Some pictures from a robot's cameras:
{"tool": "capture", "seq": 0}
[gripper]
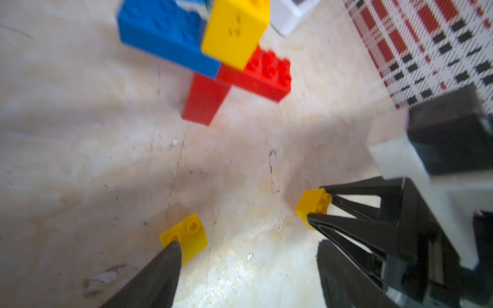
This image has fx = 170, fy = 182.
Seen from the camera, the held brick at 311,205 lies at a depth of 190 millimetres.
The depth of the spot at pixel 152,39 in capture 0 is 111 millimetres.
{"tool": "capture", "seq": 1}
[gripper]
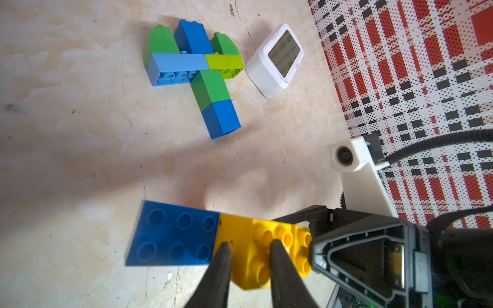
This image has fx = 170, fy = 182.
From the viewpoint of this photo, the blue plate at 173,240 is 100 millimetres away.
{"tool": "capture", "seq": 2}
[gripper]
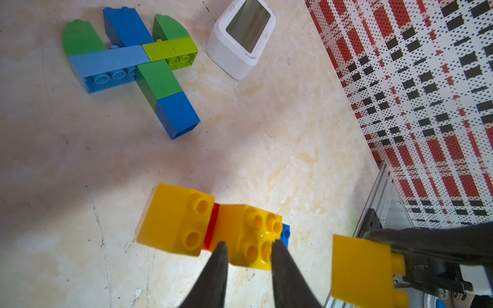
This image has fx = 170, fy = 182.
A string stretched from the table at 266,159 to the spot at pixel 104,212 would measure 218 millimetres.
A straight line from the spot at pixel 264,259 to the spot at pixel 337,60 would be 608 millimetres long.
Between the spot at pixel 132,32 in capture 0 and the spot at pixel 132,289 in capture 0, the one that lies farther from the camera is the spot at pixel 132,32 in capture 0.
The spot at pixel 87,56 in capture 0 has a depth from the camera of 172 millimetres.
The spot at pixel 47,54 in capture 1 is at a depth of 151 millimetres.
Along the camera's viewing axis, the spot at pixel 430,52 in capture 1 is 443 millimetres out.
